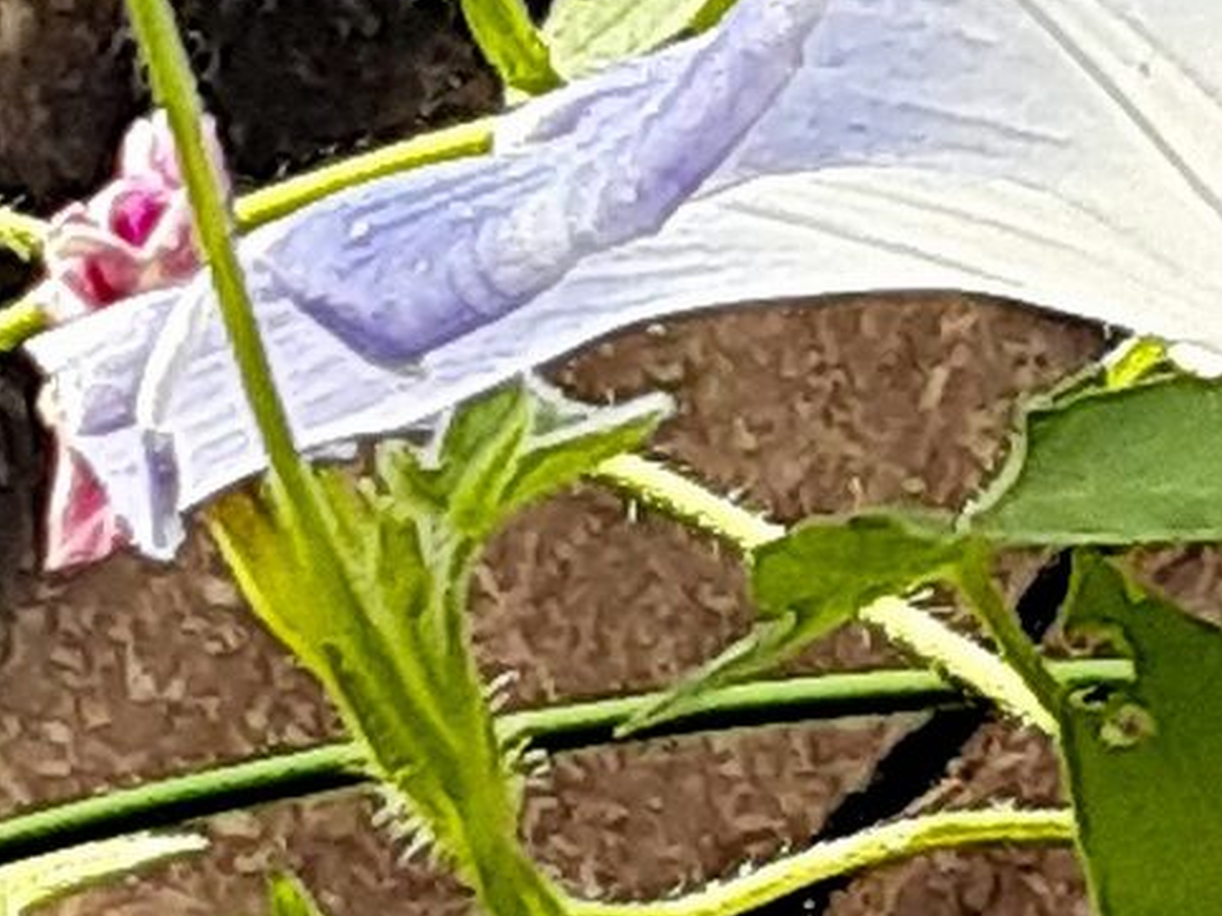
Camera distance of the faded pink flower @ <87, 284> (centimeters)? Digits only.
27.3

